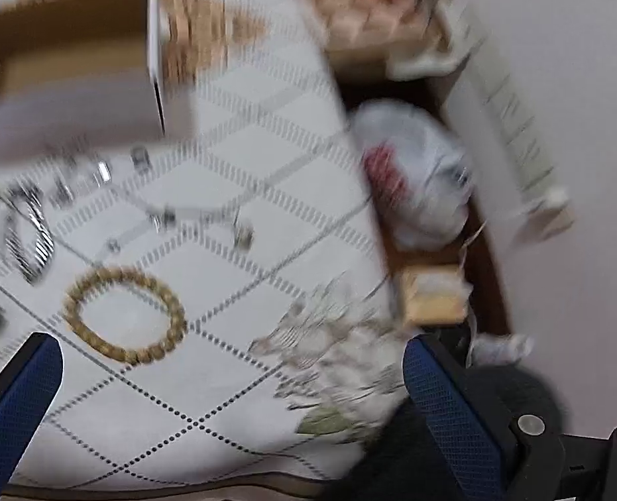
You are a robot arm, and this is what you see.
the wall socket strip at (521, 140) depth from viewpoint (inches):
24.8
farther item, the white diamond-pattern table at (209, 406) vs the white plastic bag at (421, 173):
white plastic bag
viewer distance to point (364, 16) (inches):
27.1
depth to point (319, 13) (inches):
26.8
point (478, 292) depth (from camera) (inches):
31.4
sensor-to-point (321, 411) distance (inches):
10.7
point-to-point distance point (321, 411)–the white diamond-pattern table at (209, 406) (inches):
3.0
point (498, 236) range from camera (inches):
29.1
